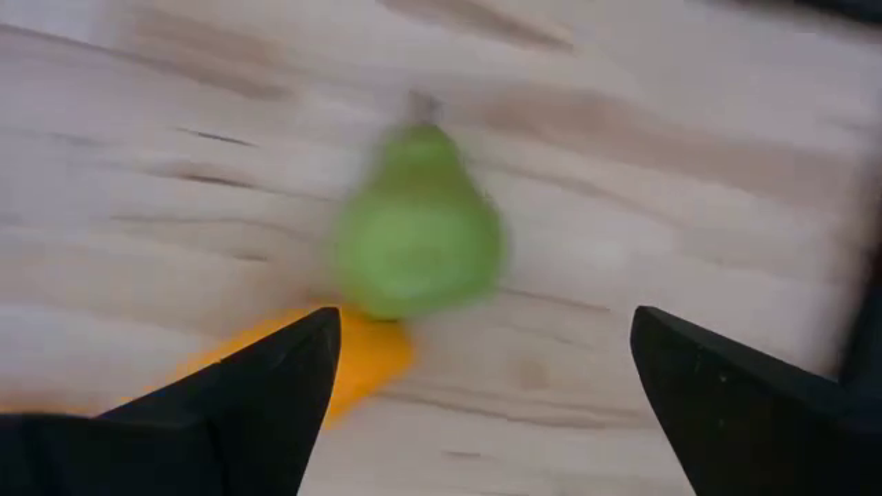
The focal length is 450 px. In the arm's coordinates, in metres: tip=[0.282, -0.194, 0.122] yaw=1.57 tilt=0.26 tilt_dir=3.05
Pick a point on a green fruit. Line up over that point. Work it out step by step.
Green fruit: at (418, 254)
Where the gripper would land: (463, 277)
Gap right in the image ≈ -0.018 m
Gap up in the image ≈ 0.010 m
Image right, in the arm's axes = (cos(yaw), sin(yaw)) = (cos(1.57), sin(1.57)) = (0.001, 1.000)
Image up, in the arm's axes = (-sin(yaw), cos(yaw)) = (-1.000, 0.001)
Move = gap right * image right + gap up * image up = -0.018 * (0.001, 1.000) + 0.010 * (-1.000, 0.001) = (-0.010, -0.018) m
Target = tip + move = (0.282, -0.194) + (-0.010, -0.018) = (0.272, -0.212) m
Distance to move = sqrt((-0.010)^2 + (-0.018)^2) = 0.021 m
Lined up before the move (within 0.02 m)? 0.021 >= 0.02, so no
